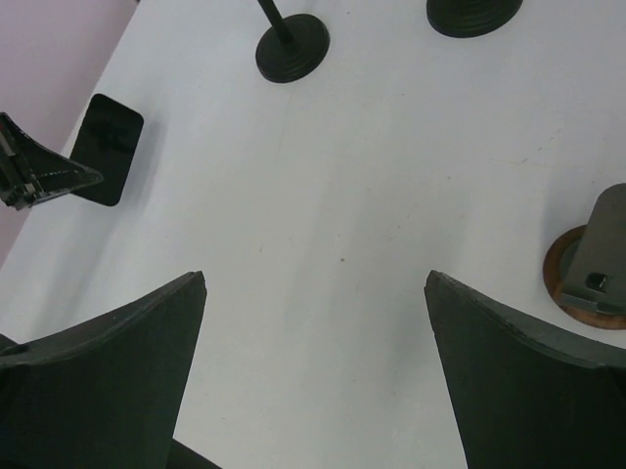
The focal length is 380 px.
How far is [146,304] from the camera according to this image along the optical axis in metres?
0.108

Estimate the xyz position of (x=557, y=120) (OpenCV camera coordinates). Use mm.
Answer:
(246, -120, 388)

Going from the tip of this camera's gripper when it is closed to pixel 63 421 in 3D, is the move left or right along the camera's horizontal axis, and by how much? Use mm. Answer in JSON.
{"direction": "left", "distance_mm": 45}

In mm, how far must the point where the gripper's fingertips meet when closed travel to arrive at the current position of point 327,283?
275

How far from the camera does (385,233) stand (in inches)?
16.38

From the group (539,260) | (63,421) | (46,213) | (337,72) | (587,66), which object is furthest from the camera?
(46,213)

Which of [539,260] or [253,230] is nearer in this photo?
[539,260]

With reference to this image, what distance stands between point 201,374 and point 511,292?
344 millimetres

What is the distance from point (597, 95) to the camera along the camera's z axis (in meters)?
0.382

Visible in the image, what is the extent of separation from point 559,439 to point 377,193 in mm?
377

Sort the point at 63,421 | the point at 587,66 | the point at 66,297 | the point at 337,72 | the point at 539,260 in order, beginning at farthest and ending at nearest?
the point at 66,297
the point at 337,72
the point at 587,66
the point at 539,260
the point at 63,421

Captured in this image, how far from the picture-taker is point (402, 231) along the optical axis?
41.0 centimetres

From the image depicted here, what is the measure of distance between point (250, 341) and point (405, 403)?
0.588 feet

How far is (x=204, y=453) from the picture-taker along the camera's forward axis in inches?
16.15

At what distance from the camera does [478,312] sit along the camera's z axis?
0.331 ft

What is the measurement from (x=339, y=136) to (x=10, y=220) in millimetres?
618

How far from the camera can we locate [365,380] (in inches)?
14.79

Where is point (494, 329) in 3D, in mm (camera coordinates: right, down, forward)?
(43, 22, 92)

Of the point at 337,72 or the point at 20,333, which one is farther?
the point at 20,333

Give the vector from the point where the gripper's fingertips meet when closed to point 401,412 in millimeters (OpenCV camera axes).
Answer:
(80, 147, 206)

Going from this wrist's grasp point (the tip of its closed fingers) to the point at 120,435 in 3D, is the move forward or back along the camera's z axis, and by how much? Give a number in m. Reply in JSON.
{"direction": "back", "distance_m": 0.061}

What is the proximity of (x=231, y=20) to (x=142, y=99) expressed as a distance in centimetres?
20.0

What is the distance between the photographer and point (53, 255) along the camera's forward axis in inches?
23.72

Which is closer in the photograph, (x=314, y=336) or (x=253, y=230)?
(x=314, y=336)

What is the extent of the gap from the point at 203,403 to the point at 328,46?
486 mm

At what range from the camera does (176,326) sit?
12.1cm

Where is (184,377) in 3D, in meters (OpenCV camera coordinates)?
(-0.045, 0.048, 0.129)
